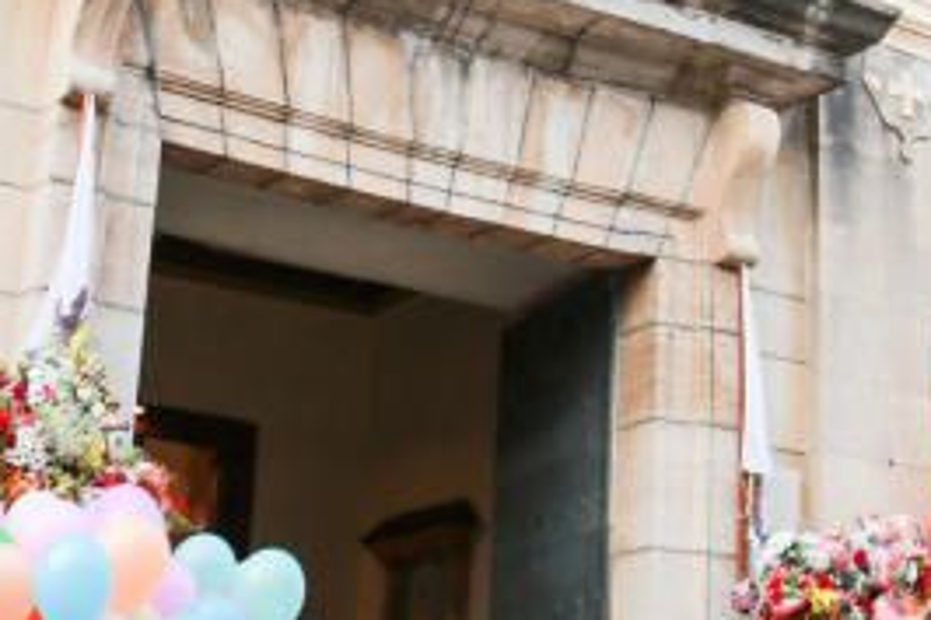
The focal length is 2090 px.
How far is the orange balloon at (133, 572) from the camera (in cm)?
671.5
